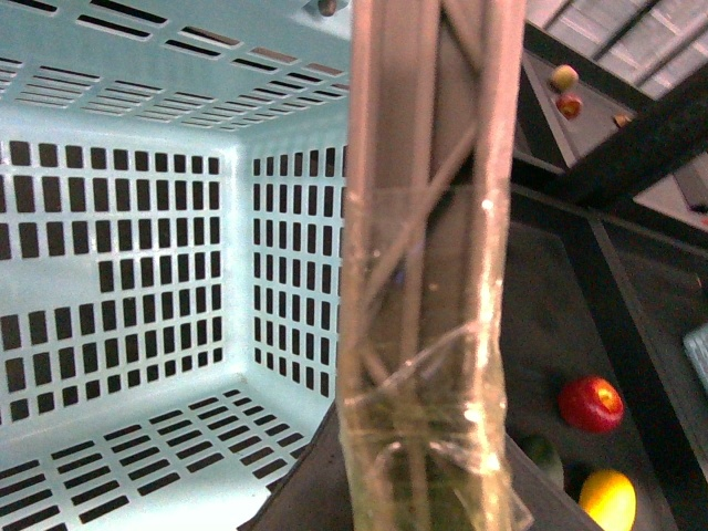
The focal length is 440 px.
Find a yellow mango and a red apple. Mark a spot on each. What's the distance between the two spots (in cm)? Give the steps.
Yellow mango: pixel (608, 497), depth ≈ 60.0 cm
Red apple: pixel (591, 404), depth ≈ 65.4 cm
Gap across the image ≈ 11.2 cm
Depth gap = 65.4 - 60.0 = 5.4 cm
Total distance = sqrt(gap across the image^2 + depth gap^2) = sqrt(11.2^2 + 5.4^2) = 12.4 cm
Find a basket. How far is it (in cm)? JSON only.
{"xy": [173, 137], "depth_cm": 31.2}
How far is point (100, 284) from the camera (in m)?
0.305
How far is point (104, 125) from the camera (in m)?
0.282
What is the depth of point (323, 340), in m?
0.321
